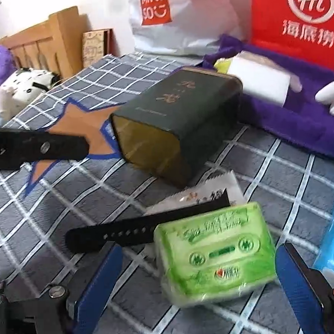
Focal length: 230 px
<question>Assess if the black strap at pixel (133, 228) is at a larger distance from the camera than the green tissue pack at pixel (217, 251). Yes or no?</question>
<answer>yes</answer>
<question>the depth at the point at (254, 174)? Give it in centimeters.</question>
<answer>The point at (254, 174) sits about 20.8 cm away.</answer>
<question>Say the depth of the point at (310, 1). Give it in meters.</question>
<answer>It's about 0.258 m away.</answer>
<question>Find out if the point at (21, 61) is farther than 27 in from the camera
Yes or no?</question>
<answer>yes</answer>
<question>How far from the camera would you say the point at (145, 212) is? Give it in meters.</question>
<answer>Roughly 0.193 m from the viewpoint.</answer>
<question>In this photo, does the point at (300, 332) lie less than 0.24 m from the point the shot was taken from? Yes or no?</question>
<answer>yes</answer>
